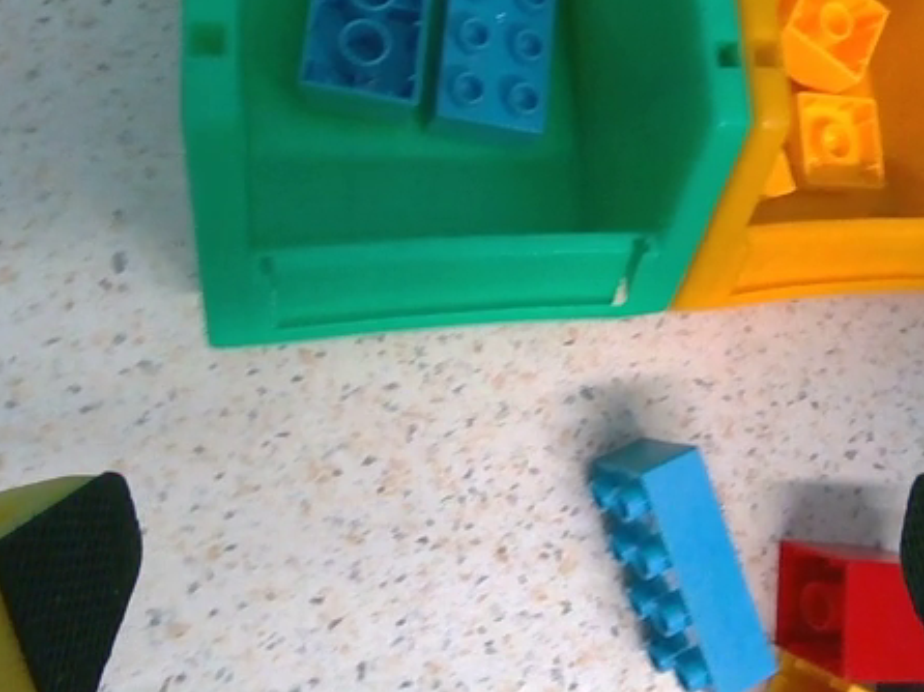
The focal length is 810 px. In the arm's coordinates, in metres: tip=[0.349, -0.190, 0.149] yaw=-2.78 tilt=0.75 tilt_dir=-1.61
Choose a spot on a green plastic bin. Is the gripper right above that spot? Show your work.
Green plastic bin: at (450, 278)
Spot straight below the gripper: (351, 451)
Gap right in the picture: about 0.016 m
Gap up in the picture: about 0.043 m
Picture right, in the arm's axes = (cos(yaw), sin(yaw)) = (cos(-2.78), sin(-2.78)) = (-0.935, -0.354)
Picture up, in the arm's axes = (-sin(yaw), cos(yaw)) = (0.354, -0.935)
Move = gap right * picture right + gap up * picture up = 0.016 * (-0.935, -0.354) + 0.043 * (0.354, -0.935) = (0.000, -0.046) m
Goal = tip + move = (0.349, -0.190) + (0.000, -0.046) = (0.349, -0.236) m
Length of the move = sqrt(0.000^2 + (-0.046)^2) = 0.046 m
Lined up (within 0.02 m)? 0.046 >= 0.02, so no
